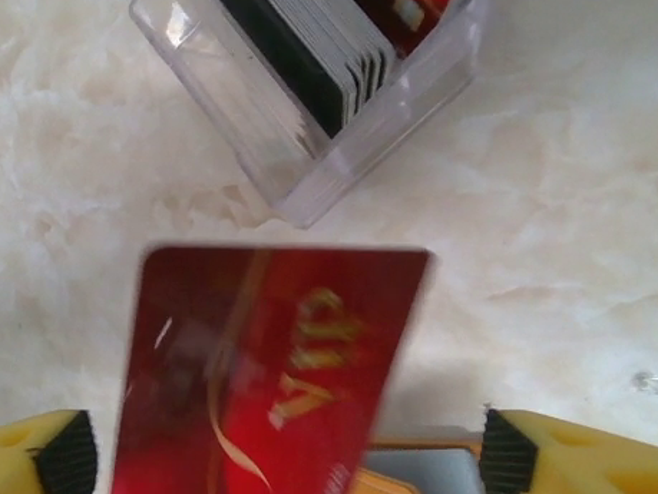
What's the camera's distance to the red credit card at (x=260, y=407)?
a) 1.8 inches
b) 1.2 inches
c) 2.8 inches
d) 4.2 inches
d
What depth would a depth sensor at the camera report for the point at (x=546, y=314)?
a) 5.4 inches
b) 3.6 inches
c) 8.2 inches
c
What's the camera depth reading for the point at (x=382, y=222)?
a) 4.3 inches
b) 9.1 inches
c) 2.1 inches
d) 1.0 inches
b
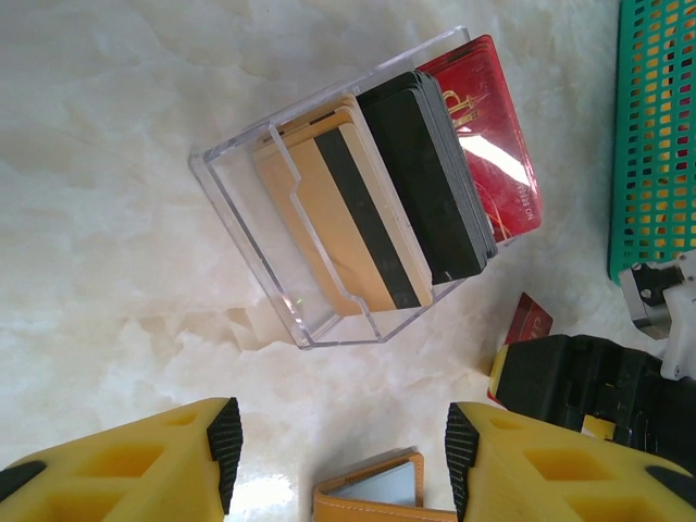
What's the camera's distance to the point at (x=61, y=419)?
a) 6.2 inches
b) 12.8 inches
a
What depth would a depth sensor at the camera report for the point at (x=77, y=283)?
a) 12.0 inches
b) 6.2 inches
b
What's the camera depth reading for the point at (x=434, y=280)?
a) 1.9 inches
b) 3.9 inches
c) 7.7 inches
c
